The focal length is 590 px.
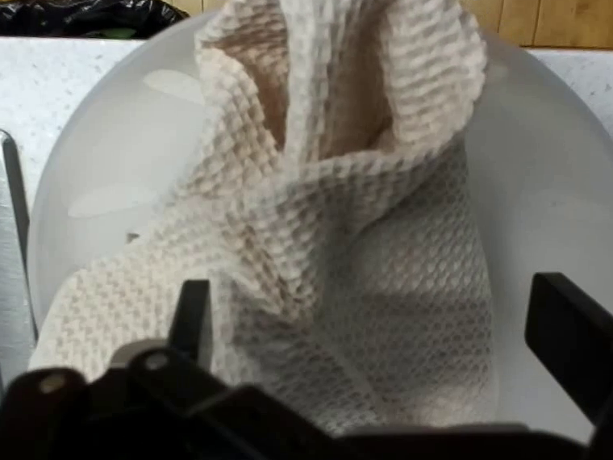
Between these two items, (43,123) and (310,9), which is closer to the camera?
(310,9)

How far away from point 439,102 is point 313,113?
0.03 metres

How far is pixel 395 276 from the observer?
0.600 ft

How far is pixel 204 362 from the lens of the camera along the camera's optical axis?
13.2 centimetres

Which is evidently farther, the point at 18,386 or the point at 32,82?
the point at 32,82

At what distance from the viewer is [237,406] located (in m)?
0.09

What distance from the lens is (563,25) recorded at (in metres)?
1.00

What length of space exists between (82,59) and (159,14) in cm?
38.0

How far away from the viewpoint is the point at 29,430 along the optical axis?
0.303ft

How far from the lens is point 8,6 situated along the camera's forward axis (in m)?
0.62

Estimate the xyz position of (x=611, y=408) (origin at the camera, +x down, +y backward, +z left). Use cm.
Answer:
(2.8, -9.7, -4.8)

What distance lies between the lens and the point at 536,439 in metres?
0.10

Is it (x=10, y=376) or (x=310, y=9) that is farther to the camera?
(x=10, y=376)

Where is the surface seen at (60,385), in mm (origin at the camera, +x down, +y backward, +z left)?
(28, -103, 45)

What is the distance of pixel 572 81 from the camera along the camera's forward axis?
24.6 cm

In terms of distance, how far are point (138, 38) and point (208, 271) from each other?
540 mm

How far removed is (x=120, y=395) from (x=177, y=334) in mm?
20
